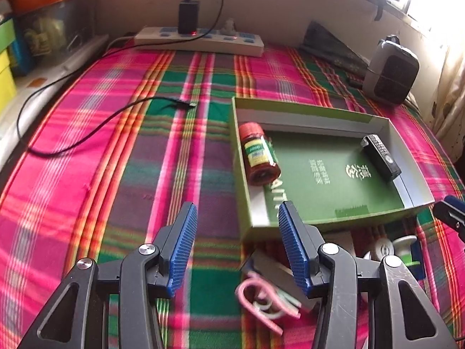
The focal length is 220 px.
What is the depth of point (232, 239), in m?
0.165
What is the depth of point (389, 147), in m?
0.270
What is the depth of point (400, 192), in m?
0.225
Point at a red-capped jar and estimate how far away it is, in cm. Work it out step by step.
Location: (259, 158)
Edge pixels: (243, 156), (270, 150)
Apparent size = √((270 − 243)² + (156 − 150)²) = 28 px
Real size ≈ 2.5 cm
Distance = focal length × real size / apparent size = 220 × 2.5 / 28 = 19.6 cm
